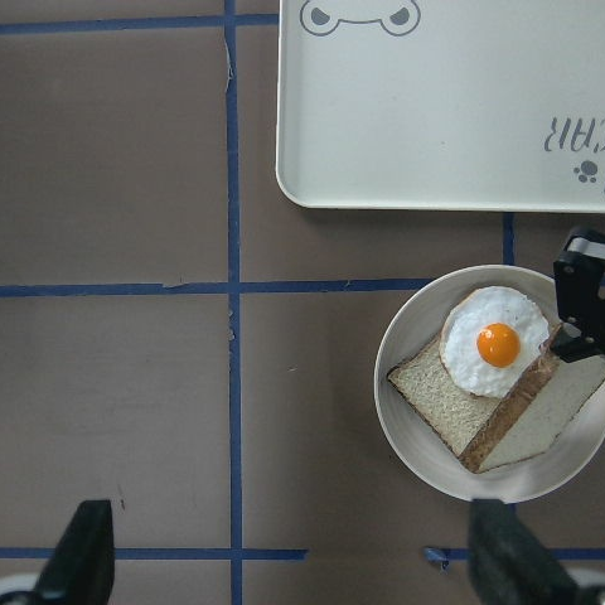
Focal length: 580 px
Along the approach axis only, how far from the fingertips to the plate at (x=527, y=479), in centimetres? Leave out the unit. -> 32.3
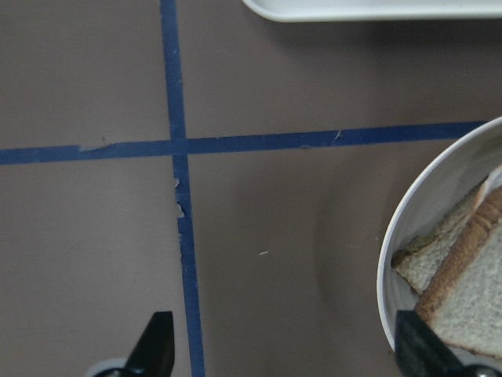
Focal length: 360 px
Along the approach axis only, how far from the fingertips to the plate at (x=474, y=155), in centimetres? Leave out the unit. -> 6.1
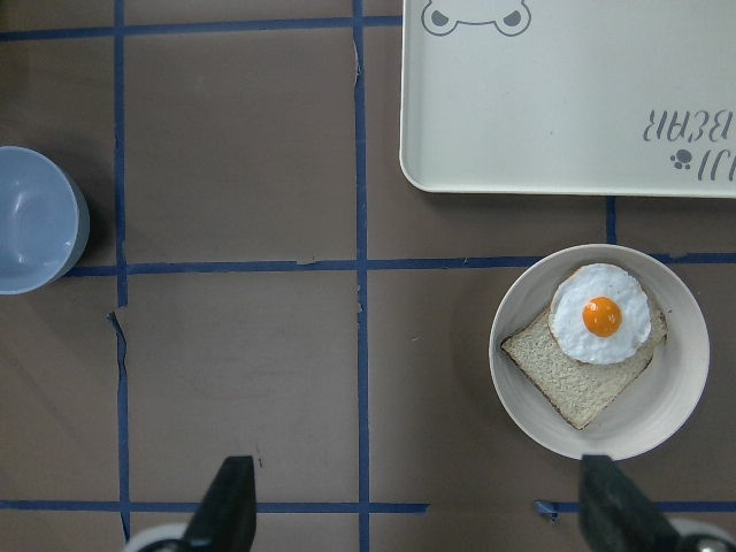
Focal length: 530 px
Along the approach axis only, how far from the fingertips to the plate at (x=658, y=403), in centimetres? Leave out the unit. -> 33.4
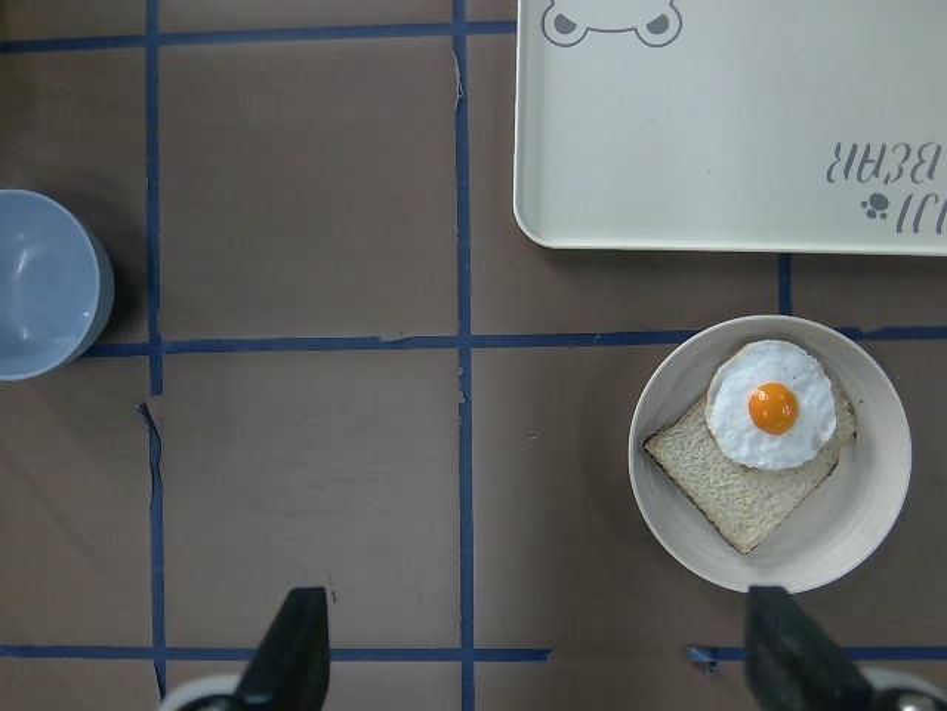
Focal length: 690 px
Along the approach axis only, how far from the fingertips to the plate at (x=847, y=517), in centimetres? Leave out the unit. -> 33.4
